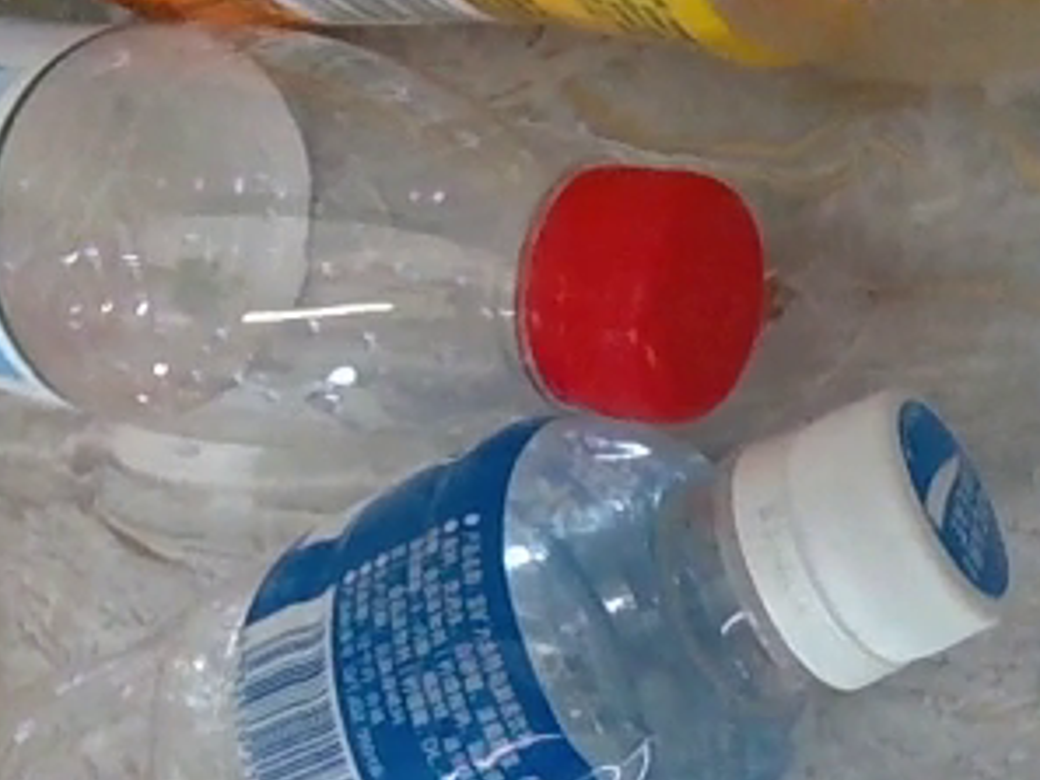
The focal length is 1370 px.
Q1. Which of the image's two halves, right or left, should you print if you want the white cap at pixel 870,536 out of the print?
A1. Left

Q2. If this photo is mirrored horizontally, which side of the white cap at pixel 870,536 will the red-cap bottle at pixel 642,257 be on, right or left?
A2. Right

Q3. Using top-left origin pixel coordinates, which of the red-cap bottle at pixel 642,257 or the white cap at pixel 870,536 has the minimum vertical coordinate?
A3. The red-cap bottle

